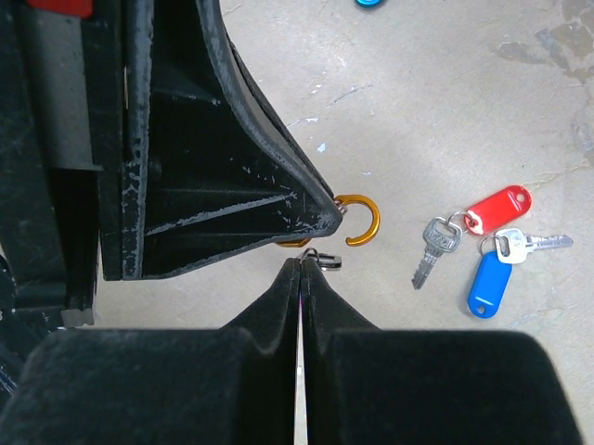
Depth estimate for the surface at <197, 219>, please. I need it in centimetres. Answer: The depth of the surface at <197, 219> is 10.5 centimetres.
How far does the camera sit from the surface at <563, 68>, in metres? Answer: Along the camera's viewing axis, the surface at <563, 68> is 0.252 metres out.
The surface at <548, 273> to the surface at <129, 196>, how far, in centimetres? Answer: The vector from the surface at <548, 273> to the surface at <129, 196> has a length of 27.5 centimetres.
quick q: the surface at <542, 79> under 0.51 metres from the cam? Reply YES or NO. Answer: YES
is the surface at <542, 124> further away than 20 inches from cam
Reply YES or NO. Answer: NO
